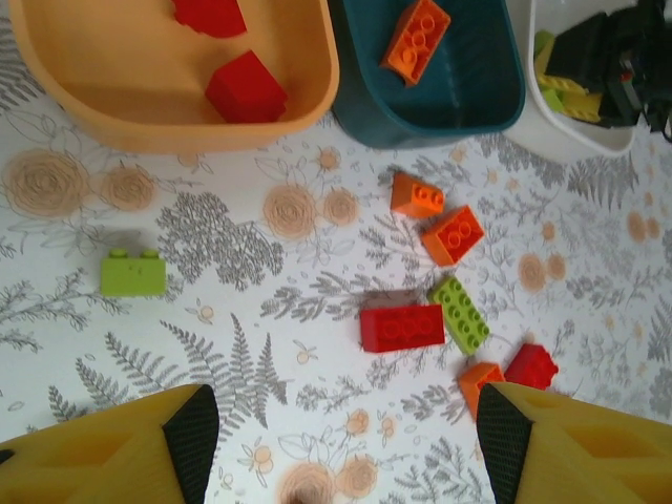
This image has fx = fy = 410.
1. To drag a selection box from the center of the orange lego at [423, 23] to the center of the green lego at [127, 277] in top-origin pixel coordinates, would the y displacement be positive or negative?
Positive.
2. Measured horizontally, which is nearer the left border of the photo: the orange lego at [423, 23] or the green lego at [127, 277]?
The green lego.
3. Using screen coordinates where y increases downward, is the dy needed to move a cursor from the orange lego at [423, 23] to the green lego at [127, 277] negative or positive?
Positive.
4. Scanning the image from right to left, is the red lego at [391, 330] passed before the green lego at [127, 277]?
Yes.
